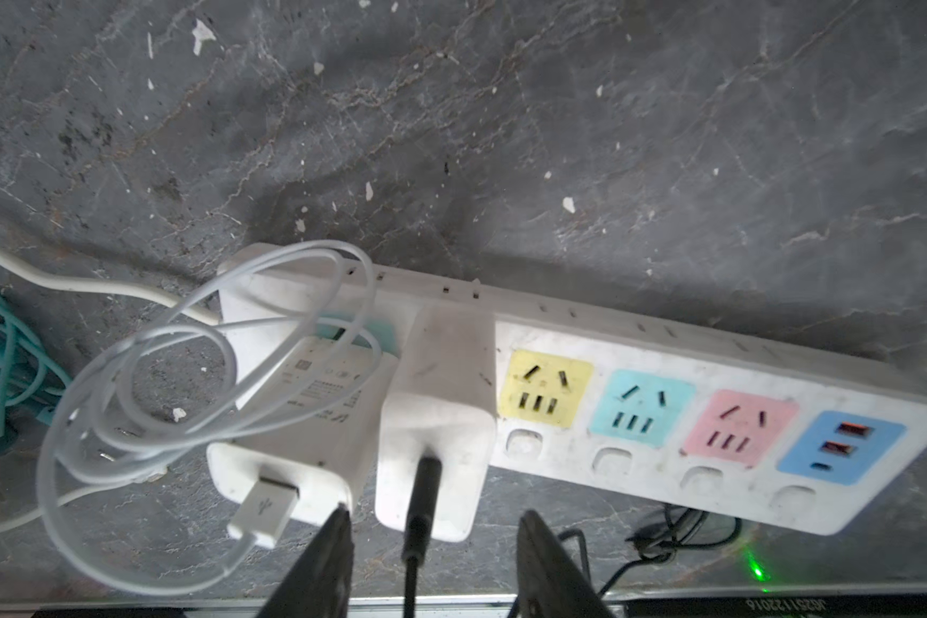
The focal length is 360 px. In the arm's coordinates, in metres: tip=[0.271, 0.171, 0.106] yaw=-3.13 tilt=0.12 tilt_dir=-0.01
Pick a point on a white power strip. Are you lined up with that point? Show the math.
White power strip: pixel (638, 333)
Where the gripper would land: (441, 525)
Offset right in the picture ≈ 0.072 m
Offset up in the picture ≈ 0.018 m
Picture right, in the arm's axes = (cos(yaw), sin(yaw)) = (cos(-3.13), sin(-3.13)) = (-1.000, -0.012)
Picture up, in the arm's axes = (-sin(yaw), cos(yaw)) = (0.012, -1.000)
Move = offset right * picture right + offset up * picture up = 0.072 * (-1.000, -0.012) + 0.018 * (0.012, -1.000) = (-0.072, -0.019) m
New position = tip + move = (0.271, 0.171) + (-0.072, -0.019) = (0.199, 0.152) m
Length of the move = sqrt((-0.072)^2 + (-0.019)^2) = 0.074 m
Lined up (within 0.02 m)? 0.074 >= 0.02, so no
